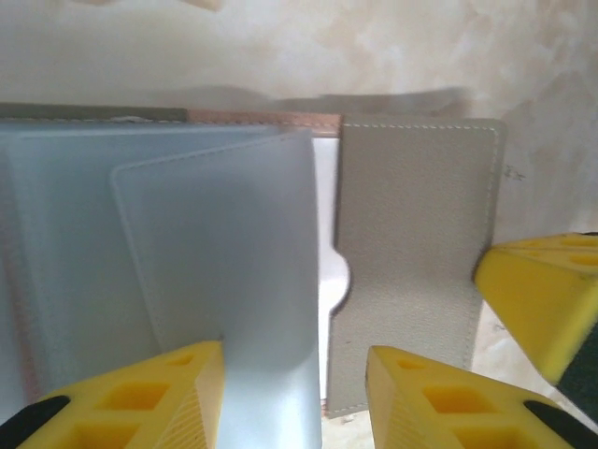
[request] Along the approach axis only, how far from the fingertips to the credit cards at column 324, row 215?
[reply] 1.3 inches
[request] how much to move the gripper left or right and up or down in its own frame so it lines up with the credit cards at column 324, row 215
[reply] 0.3 inches to the right, 1.0 inches up
